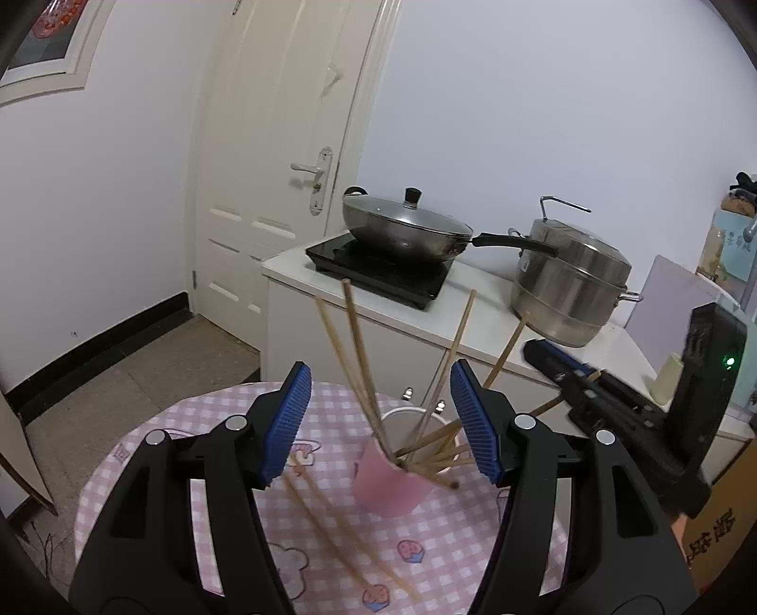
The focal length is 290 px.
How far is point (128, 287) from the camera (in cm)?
108.6
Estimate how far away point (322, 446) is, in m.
0.31
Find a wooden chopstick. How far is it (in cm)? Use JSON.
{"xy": [321, 532], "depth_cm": 21.2}
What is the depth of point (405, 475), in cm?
20.0
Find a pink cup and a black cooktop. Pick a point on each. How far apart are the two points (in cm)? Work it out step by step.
Pink cup: pixel (384, 489), depth ~ 22.0 cm
Black cooktop: pixel (340, 257), depth ~ 59.7 cm
Offset across the image ~ 26.4 cm
Depth offset = 59.7 - 22.0 = 37.7 cm
Distance = sqrt(offset across the image**2 + depth offset**2) = sqrt(26.4**2 + 37.7**2) = 46.0 cm
